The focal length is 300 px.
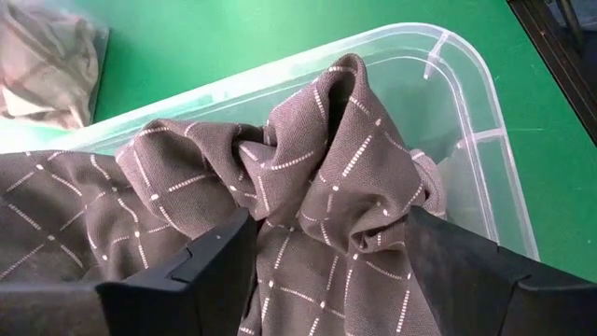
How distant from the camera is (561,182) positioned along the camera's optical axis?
0.217 meters

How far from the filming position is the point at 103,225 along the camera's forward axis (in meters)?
0.180

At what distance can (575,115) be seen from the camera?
0.718 feet

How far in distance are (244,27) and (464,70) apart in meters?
0.261

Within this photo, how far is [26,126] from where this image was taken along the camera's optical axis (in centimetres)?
40.5

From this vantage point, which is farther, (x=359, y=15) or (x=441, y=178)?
(x=359, y=15)

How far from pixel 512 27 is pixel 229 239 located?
27.8 centimetres

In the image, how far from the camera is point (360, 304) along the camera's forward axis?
145mm

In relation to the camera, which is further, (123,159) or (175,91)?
(175,91)

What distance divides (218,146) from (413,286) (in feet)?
0.380

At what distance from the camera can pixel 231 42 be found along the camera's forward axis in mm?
318

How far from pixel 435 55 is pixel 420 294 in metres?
0.104

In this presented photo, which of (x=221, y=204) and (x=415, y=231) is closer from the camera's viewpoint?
(x=415, y=231)

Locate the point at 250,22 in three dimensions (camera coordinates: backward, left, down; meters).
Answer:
(-0.313, 0.053, -0.154)

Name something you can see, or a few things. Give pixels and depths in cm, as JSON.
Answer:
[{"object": "dark grey checked towel", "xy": [308, 177], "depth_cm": 13.8}]

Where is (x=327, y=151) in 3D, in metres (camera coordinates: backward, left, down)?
(-0.133, -0.012, -0.009)

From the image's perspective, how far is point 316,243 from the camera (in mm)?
174

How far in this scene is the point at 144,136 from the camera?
0.483 ft
